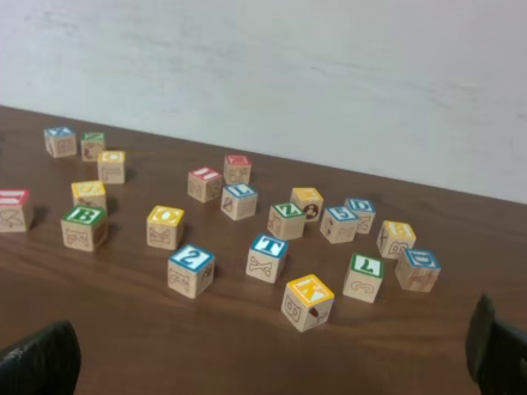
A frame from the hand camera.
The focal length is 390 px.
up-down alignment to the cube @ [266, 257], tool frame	4 inches down
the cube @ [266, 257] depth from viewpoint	14 inches
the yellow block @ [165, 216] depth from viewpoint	15 inches
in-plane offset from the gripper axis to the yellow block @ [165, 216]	4 inches to the left, 3 inches down
